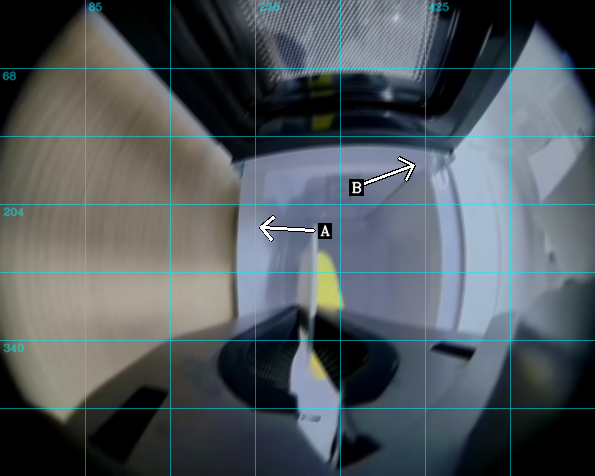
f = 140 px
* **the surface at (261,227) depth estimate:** 5.2 inches.
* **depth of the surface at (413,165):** 4.0 inches.
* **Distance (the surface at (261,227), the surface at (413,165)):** 6.2 inches.
